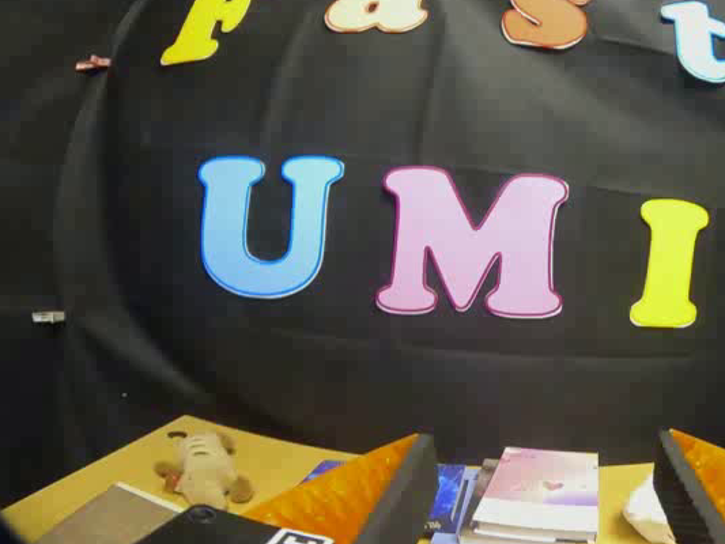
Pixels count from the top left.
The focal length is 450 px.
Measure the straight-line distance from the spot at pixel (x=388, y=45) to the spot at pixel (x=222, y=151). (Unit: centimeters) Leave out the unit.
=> 46.6
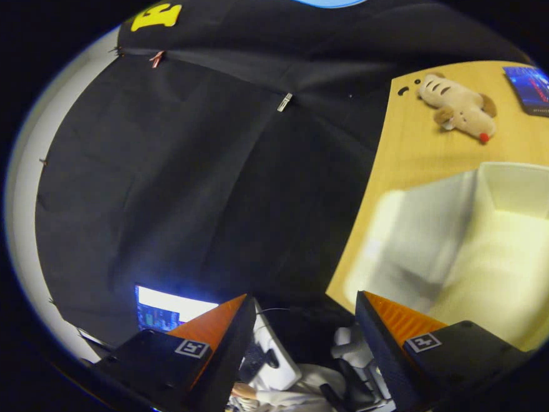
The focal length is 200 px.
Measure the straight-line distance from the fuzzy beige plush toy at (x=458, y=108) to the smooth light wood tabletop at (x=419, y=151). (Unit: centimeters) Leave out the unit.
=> 16.6
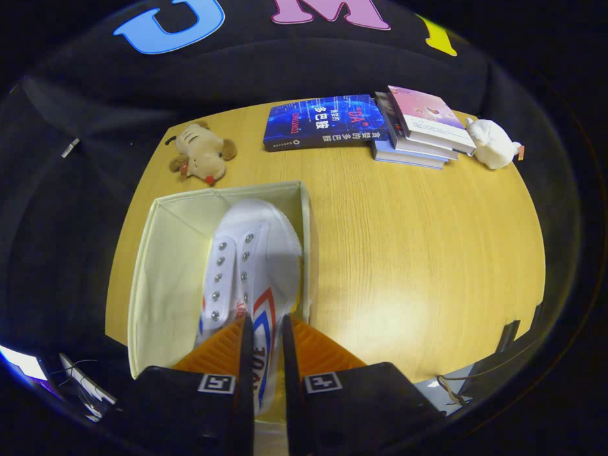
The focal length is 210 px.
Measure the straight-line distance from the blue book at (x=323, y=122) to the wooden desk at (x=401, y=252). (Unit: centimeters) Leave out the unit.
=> 33.8
